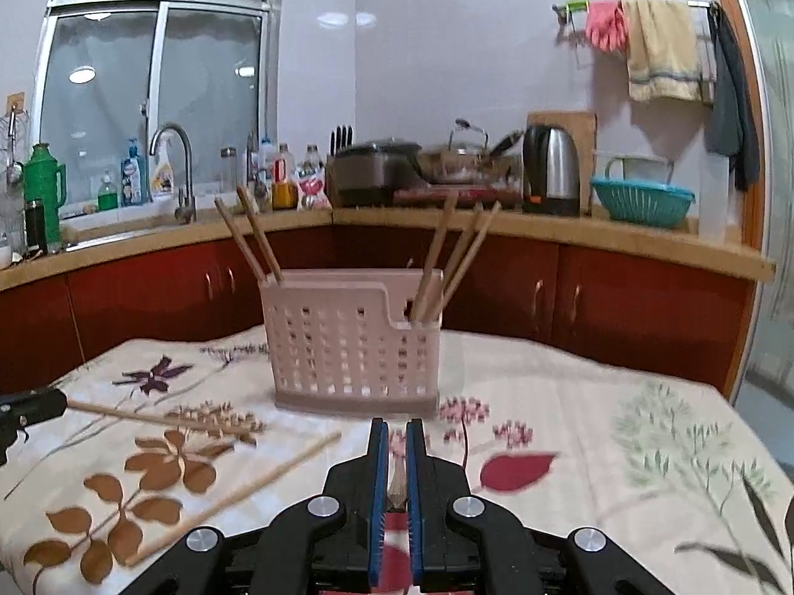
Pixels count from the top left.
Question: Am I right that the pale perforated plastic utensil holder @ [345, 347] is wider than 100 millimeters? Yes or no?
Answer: yes

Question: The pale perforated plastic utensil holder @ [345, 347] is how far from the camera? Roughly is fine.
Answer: approx. 38 centimeters

